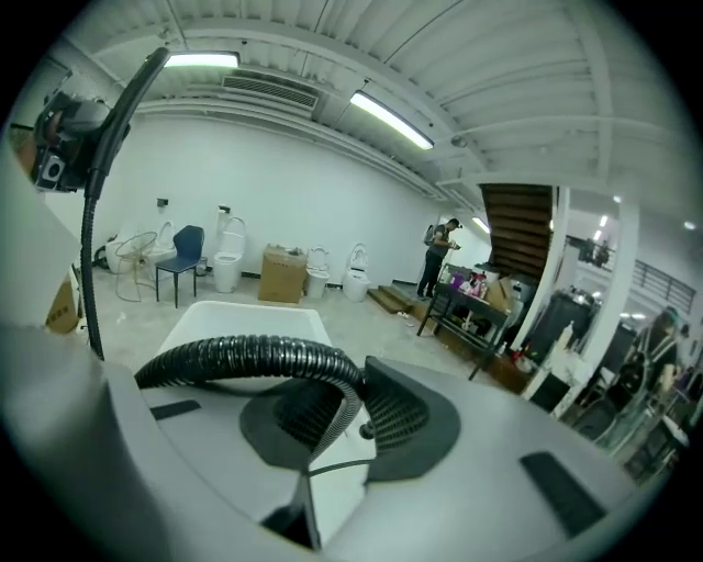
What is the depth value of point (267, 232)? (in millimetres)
That's 2446 mm.
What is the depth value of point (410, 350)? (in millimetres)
That's 1878 mm.
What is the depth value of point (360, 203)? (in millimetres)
That's 2931 mm.
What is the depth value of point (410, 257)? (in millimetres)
That's 3881 mm.
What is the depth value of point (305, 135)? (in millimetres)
That's 2091 mm.
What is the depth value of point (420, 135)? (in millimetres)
That's 1514 mm.
